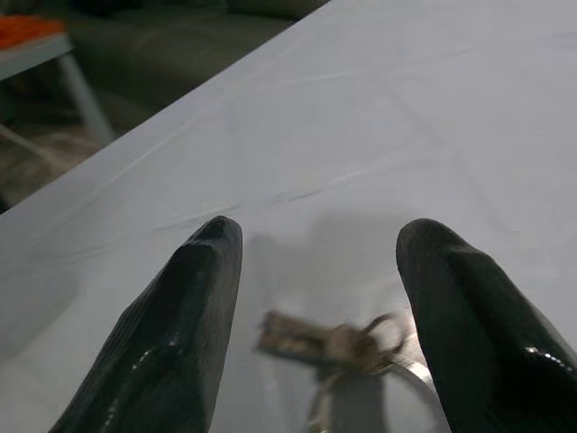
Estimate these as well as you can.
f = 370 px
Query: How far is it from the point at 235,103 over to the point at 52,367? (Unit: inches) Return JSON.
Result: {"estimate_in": 6.6}
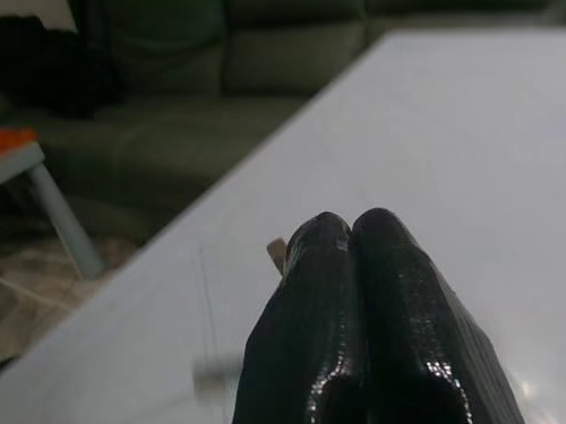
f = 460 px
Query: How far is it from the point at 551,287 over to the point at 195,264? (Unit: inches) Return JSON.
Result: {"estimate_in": 7.1}
